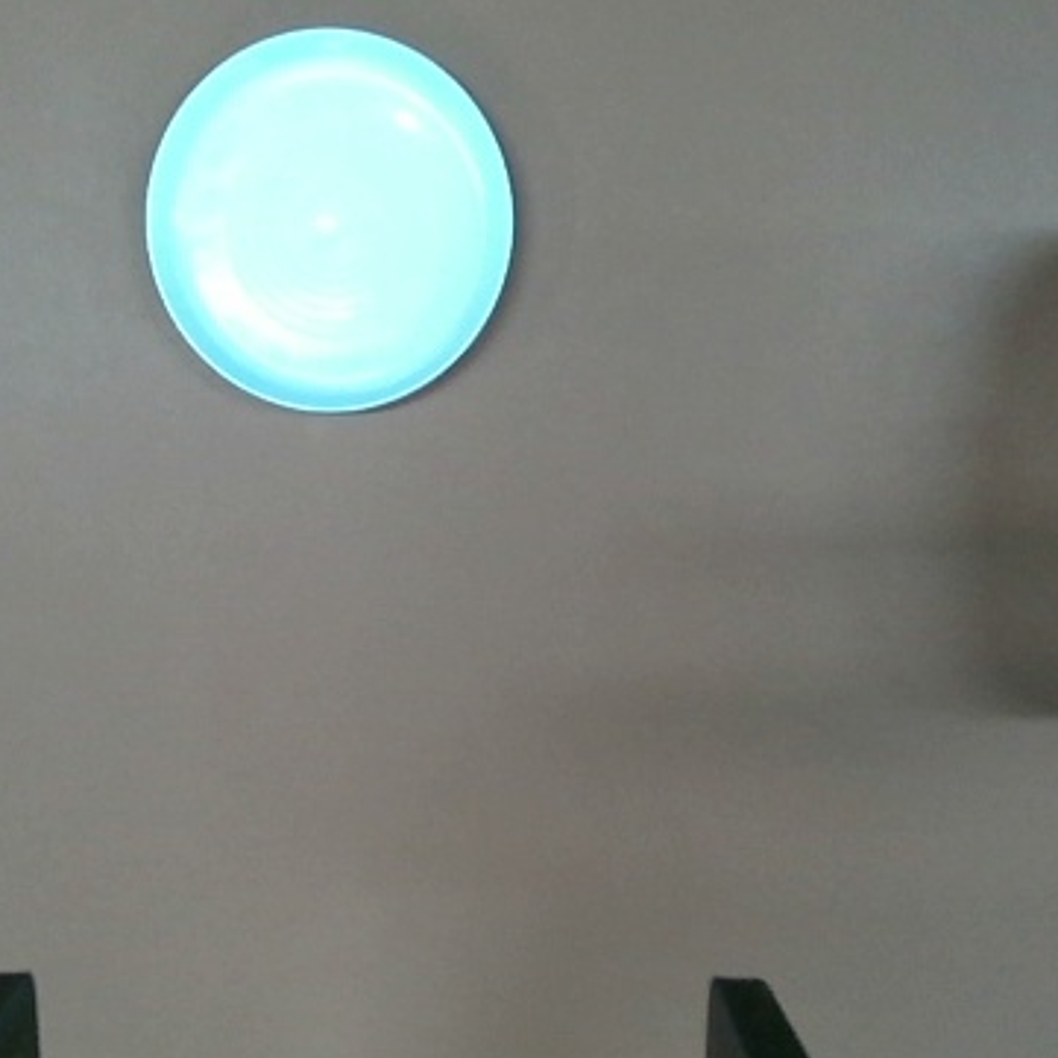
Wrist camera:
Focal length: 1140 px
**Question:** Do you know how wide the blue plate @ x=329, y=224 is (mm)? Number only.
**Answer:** 186

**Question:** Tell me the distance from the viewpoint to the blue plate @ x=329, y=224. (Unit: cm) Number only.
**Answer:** 57.9

